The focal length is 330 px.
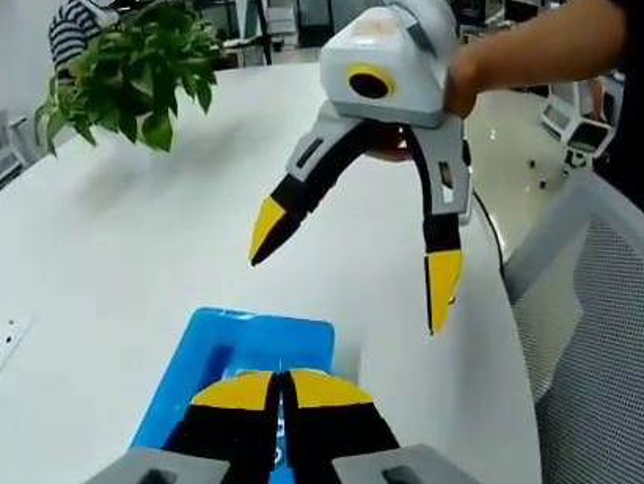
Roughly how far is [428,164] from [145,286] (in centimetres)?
34.3

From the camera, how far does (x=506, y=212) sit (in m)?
1.739

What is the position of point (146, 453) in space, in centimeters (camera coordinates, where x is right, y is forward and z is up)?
(-3.5, 5.2, -4.6)

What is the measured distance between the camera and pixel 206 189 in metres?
0.541

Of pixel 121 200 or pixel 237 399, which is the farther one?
pixel 121 200

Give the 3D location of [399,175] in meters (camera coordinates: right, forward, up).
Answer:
(0.135, 0.551, 0.112)

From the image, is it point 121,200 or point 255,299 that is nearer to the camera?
point 255,299

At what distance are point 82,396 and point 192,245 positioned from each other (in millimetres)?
247

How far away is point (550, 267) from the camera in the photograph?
31.3 centimetres

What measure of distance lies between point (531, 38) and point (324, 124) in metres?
0.195

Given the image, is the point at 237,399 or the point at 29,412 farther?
the point at 29,412

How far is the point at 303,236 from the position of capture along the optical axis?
0.433 metres

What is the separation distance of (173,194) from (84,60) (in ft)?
1.122

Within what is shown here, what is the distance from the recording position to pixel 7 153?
160.7 centimetres

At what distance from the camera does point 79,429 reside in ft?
0.691

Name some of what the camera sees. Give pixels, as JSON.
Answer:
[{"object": "tweezers", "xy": [277, 432]}]

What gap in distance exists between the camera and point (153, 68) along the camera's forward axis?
17.17 inches

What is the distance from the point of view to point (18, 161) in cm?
170.8
